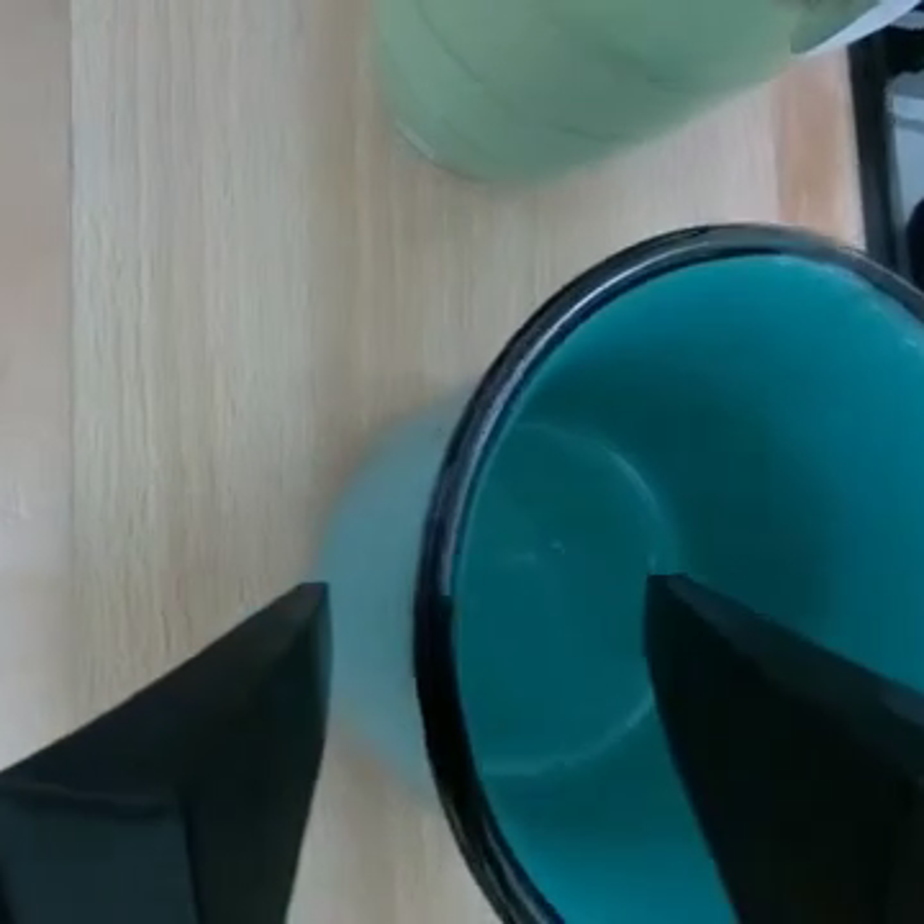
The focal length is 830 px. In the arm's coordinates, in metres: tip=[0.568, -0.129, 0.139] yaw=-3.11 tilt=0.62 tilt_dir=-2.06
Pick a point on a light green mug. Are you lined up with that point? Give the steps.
Light green mug: pixel (530, 80)
Going straight down, the gripper lands at: (297, 617)
Gap right in the picture ≈ 0.030 m
Gap up in the picture ≈ 0.111 m
Picture right, in the arm's axes = (cos(yaw), sin(yaw)) = (cos(-3.11), sin(-3.11)) = (-1.000, -0.032)
Picture up, in the arm's axes = (-sin(yaw), cos(yaw)) = (0.032, -1.000)
Move = gap right × picture right + gap up × picture up = 0.030 × (-1.000, -0.032) + 0.111 × (0.032, -1.000) = (-0.026, -0.112) m
New position = tip + move = (0.568, -0.129) + (-0.026, -0.112) = (0.542, -0.241) m
Distance to move = √((-0.026)² + (-0.112)²) = 0.115 m
Lined up (within 0.02 m)? 0.115 ≥ 0.02, so no
